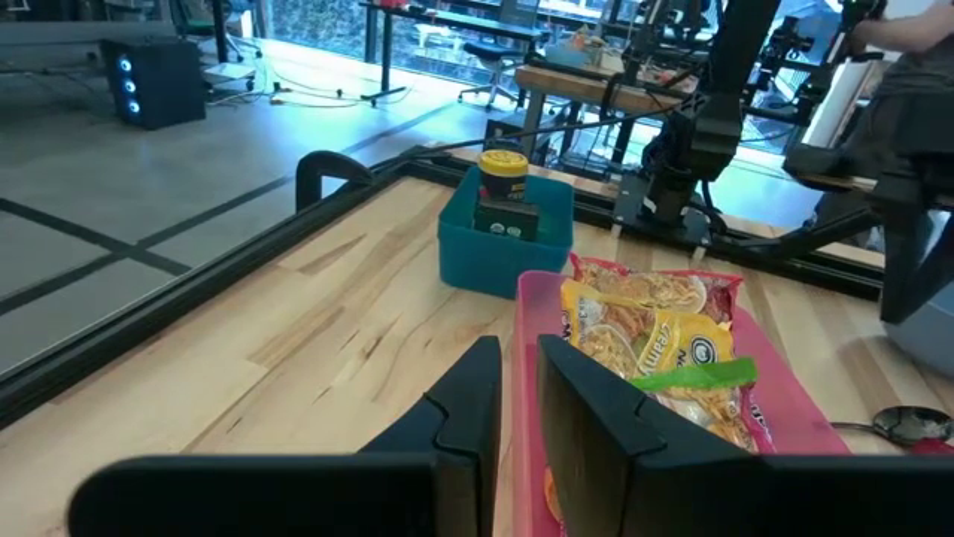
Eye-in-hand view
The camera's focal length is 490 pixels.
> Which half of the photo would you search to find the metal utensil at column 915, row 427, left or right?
right
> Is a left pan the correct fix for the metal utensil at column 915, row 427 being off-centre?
no
